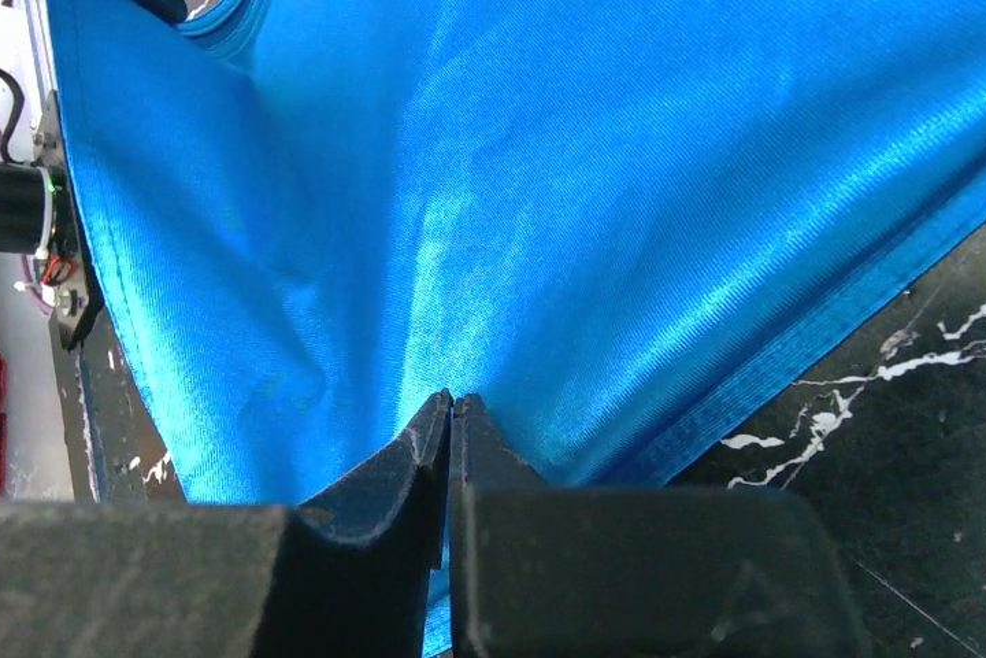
lateral move to align with the cloth near column 570, row 206: Right 2.9 cm
the cloth near column 570, row 206 offset from the gripper tips along pointing direction: 2.7 cm
